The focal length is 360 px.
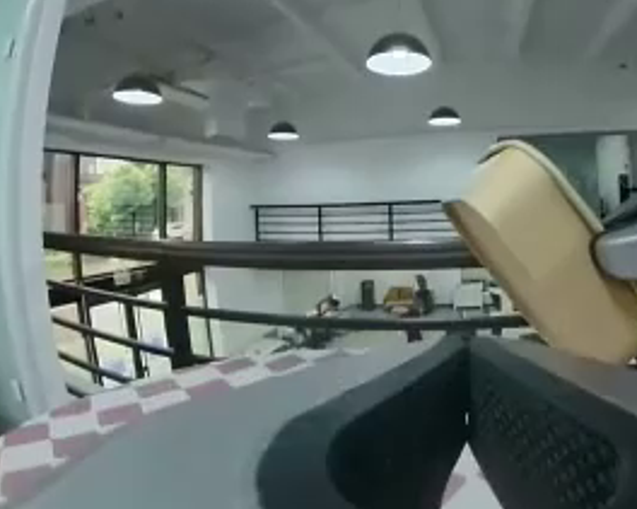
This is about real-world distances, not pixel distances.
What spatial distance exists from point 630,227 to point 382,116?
6.49 meters

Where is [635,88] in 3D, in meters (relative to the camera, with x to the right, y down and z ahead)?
(5.336, -2.731, 4.209)

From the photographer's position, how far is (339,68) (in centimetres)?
540.3

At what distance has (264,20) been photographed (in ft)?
13.21

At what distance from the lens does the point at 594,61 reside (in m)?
4.40

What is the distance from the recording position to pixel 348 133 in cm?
637.8

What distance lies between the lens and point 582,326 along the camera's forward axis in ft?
0.53

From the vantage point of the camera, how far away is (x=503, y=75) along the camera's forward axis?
16.965 ft

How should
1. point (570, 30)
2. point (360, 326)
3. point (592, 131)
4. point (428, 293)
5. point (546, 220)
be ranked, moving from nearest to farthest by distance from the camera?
point (546, 220) < point (360, 326) < point (570, 30) < point (592, 131) < point (428, 293)

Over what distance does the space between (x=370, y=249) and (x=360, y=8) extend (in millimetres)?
3956

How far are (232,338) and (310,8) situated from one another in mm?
5915

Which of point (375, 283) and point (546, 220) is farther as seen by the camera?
point (375, 283)

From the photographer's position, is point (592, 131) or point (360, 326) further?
point (592, 131)

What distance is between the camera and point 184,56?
15.670 feet

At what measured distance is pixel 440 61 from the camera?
5.34 m

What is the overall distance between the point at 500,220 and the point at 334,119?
21.995 ft

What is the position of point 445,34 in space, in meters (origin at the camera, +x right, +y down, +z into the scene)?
(1.622, -3.089, 4.329)
